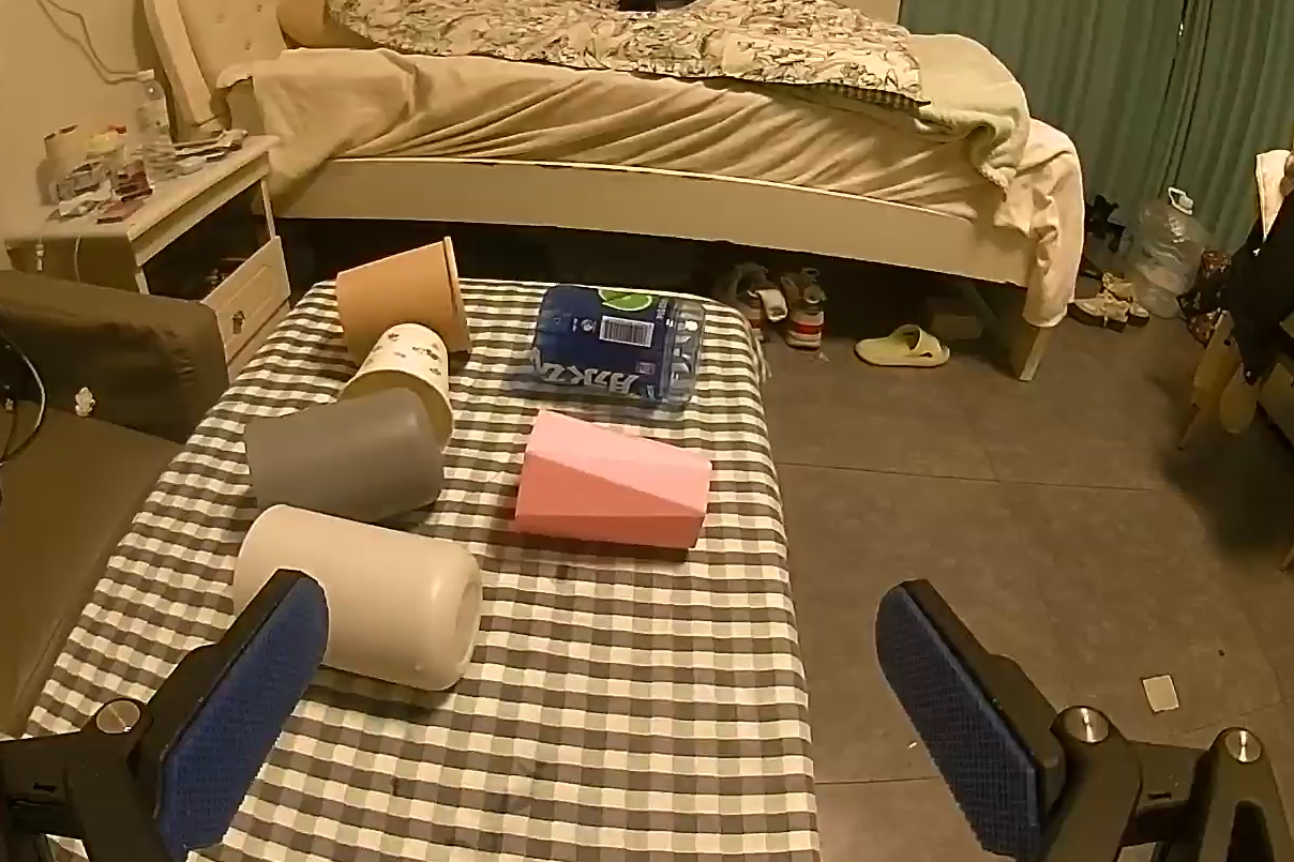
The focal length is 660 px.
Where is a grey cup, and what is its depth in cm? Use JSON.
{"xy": [349, 457], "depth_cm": 32.6}
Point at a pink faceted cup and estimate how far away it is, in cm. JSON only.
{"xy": [612, 484], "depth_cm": 32.9}
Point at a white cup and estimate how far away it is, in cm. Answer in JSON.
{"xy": [371, 602], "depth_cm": 25.2}
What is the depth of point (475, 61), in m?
1.233
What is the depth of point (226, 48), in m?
1.223
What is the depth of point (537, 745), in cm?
26.3
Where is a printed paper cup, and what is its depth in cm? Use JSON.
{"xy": [403, 366], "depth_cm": 36.9}
